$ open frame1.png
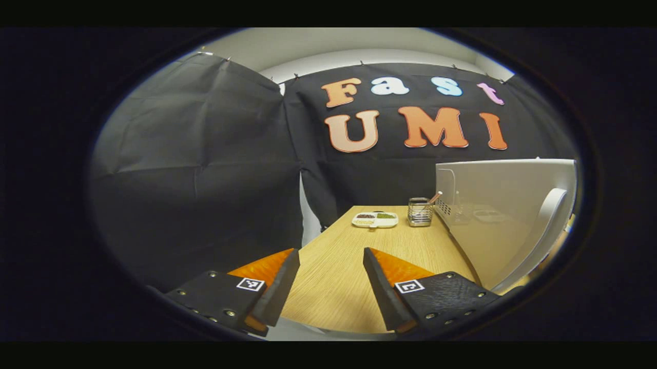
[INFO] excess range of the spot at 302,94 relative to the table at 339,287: 758mm
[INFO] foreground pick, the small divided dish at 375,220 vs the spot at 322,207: The small divided dish at 375,220
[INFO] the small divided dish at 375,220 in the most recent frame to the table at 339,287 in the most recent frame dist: 374mm
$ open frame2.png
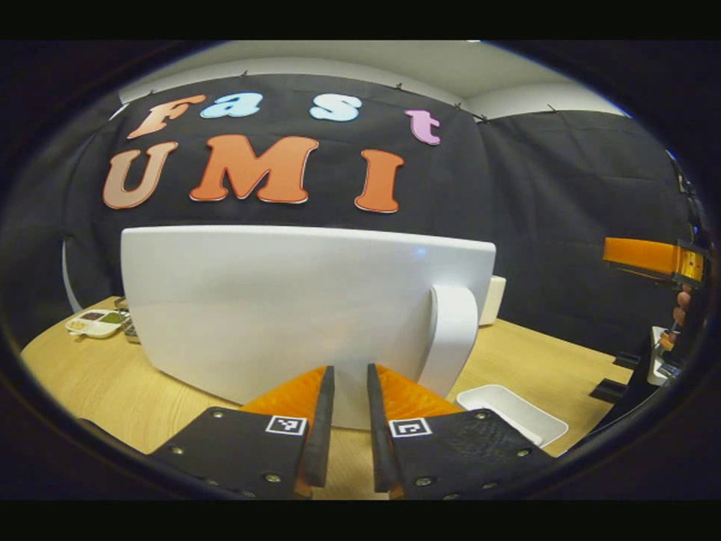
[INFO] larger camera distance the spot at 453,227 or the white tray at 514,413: The spot at 453,227
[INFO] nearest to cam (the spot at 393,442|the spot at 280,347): The spot at 393,442
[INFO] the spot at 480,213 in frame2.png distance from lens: 953mm
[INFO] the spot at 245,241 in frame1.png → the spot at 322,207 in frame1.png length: 584mm
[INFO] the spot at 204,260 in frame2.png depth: 136mm
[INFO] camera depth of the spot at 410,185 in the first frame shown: 841mm
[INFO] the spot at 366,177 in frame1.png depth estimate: 935mm
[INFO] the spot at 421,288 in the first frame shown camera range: 63mm
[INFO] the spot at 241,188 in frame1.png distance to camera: 680mm
